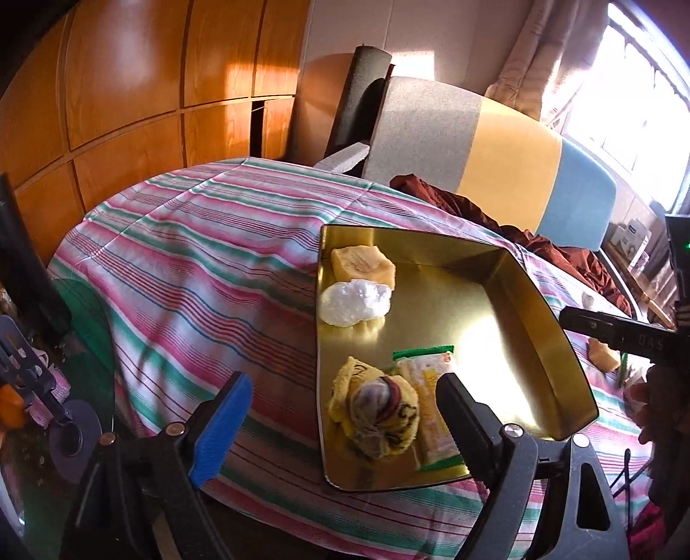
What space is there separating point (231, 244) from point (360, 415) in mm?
289

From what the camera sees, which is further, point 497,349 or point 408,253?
point 408,253

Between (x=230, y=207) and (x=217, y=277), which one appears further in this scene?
(x=230, y=207)

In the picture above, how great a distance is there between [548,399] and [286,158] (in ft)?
4.741

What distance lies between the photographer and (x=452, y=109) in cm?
74.6

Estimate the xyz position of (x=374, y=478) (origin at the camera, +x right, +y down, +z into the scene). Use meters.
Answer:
(0.023, 0.131, 0.163)

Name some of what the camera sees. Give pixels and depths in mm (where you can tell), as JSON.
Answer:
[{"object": "gold tray", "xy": [535, 301], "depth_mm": 276}, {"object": "yellow sponge block", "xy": [363, 266], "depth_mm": 283}, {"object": "green-edged snack packet", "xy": [431, 400]}, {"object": "yellow pouch", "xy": [374, 413], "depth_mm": 150}, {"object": "striped cloth", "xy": [194, 258], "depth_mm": 294}]

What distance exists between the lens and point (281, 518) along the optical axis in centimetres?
13.6

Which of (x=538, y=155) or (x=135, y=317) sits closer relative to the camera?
(x=135, y=317)

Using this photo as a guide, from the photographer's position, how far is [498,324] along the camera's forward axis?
0.967ft

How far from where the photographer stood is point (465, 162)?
32.43 inches

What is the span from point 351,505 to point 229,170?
66.0 cm

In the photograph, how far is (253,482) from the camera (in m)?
0.151

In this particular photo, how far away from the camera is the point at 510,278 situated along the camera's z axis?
325mm

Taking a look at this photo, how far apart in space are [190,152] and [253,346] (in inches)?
31.65

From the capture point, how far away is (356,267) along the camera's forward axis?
0.925 feet

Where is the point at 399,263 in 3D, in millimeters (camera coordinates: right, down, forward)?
(76, -51, 350)

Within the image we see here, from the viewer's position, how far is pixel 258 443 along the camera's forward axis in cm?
17.2
